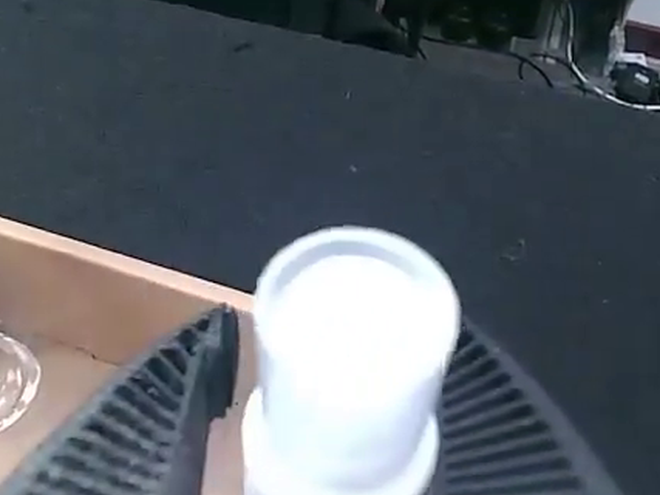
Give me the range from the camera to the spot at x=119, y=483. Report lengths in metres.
0.090 m.
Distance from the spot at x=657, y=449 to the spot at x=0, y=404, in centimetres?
20.0 cm.
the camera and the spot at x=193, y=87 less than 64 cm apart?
Yep.
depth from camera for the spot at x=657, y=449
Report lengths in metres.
0.220 m.
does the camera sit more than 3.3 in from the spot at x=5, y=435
Yep.
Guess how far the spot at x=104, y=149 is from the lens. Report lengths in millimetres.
286 mm.
